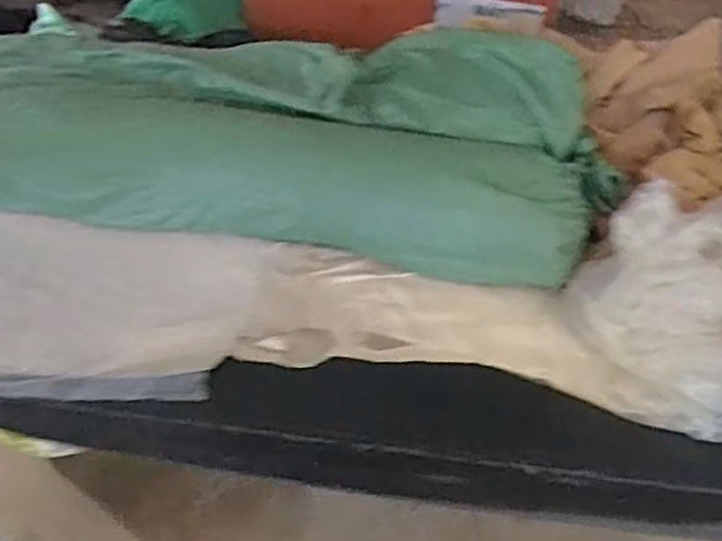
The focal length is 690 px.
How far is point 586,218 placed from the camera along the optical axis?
1152 millimetres

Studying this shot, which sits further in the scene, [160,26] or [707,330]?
[160,26]

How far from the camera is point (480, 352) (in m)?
1.053

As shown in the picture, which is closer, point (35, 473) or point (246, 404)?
point (246, 404)

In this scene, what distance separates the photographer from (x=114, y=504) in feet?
5.674

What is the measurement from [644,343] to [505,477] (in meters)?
0.285

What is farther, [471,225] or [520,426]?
[471,225]

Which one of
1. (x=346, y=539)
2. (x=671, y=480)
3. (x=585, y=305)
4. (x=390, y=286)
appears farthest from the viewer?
(x=346, y=539)

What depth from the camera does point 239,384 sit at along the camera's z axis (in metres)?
0.996

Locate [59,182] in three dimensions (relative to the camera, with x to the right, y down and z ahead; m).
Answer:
(-0.500, -0.144, 1.199)

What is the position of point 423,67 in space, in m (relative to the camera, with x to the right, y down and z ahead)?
(0.115, -0.367, 1.280)

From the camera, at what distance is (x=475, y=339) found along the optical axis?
3.508 feet

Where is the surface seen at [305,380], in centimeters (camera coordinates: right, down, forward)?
(-8.1, 16.3, 102.0)

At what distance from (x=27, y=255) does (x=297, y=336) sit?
1.531ft

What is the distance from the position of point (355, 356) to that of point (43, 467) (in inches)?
42.58

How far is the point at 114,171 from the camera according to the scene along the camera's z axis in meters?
1.193

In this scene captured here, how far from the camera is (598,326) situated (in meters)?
1.012

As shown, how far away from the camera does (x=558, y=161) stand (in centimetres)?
118.8

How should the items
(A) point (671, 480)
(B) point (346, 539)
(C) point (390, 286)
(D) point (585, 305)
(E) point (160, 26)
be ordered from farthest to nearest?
(E) point (160, 26), (B) point (346, 539), (C) point (390, 286), (D) point (585, 305), (A) point (671, 480)

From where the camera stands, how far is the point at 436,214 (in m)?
1.189

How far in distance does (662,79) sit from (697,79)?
0.061 metres

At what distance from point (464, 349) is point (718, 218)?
444 mm

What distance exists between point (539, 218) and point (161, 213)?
0.638 meters
